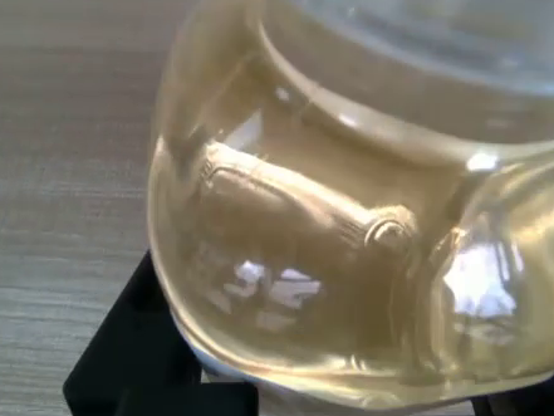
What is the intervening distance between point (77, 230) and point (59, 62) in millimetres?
125

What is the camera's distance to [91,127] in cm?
23.9

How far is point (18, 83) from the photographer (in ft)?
0.830

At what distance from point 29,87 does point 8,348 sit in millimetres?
158

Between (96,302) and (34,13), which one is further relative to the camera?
(34,13)

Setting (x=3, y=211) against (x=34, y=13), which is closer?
(x=3, y=211)

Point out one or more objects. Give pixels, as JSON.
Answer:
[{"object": "bottle", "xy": [386, 234]}]

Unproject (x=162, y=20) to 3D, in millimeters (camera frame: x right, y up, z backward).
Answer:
(-79, 130, -284)

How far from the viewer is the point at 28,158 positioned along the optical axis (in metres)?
0.227

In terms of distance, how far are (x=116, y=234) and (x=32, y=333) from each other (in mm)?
57

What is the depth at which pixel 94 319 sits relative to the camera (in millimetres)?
186

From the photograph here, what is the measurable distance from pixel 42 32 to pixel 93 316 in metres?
0.203

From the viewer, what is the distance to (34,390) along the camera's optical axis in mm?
172

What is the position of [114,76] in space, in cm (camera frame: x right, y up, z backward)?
(-10.2, 8.4, -25.9)

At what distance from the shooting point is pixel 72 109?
9.66 inches

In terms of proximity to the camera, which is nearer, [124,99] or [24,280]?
[24,280]

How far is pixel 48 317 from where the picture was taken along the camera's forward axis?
0.187 meters

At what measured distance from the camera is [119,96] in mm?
251
